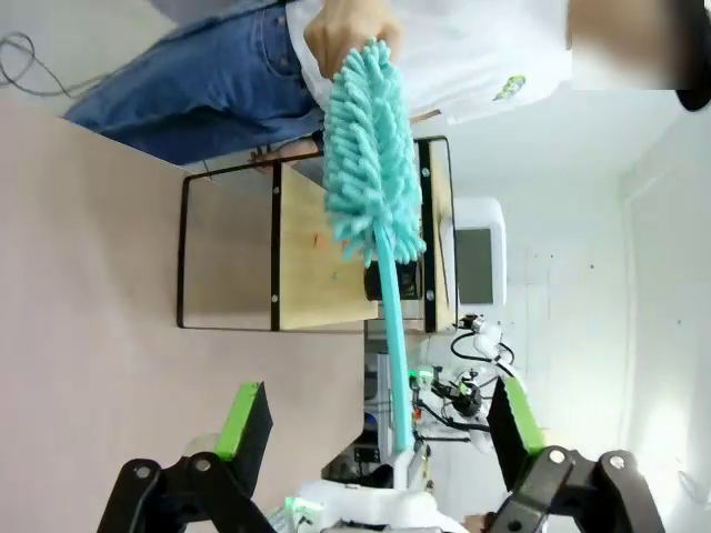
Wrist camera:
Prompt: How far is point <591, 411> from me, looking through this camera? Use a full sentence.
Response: The camera is separated from point <591, 411> by 10ft.

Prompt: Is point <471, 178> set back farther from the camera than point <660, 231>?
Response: Yes

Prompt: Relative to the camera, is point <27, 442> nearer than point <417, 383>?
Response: Yes

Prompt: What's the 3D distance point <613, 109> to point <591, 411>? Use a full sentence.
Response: Point <613, 109> and point <591, 411> are 9ft apart.

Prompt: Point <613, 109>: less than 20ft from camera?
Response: Yes

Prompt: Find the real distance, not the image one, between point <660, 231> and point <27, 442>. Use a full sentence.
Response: Going straight from point <660, 231> to point <27, 442> covers 11ft.

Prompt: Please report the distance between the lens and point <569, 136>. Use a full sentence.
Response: Point <569, 136> sits 8ft from the camera.

